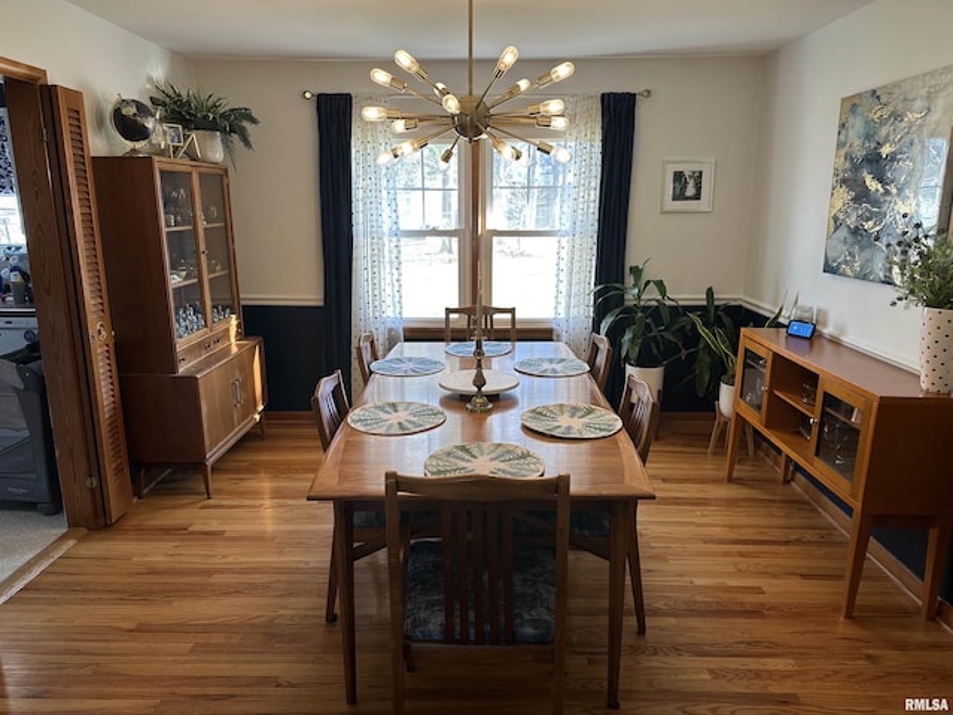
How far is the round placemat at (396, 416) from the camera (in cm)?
236.5
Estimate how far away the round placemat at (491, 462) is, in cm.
196.7
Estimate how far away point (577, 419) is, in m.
2.33
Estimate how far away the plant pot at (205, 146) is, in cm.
364.5
